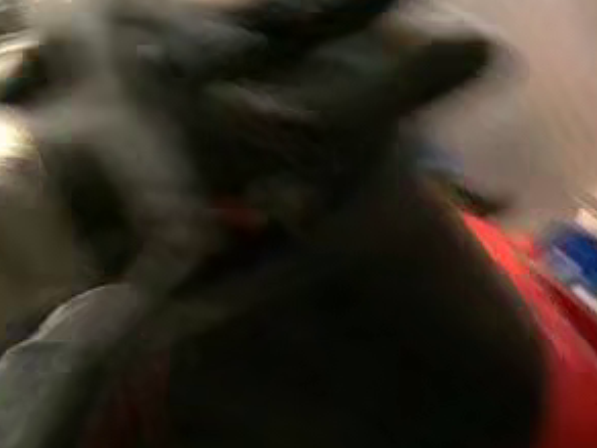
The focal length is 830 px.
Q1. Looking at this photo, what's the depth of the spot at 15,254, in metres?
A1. 0.219 metres.

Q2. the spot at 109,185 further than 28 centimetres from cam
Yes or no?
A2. No.

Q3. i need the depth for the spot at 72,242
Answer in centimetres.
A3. 22.4 centimetres.

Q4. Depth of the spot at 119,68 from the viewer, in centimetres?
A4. 20.3 centimetres.

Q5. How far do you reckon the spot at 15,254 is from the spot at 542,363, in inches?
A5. 13.8 inches.

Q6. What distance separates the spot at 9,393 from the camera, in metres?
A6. 0.071 metres.

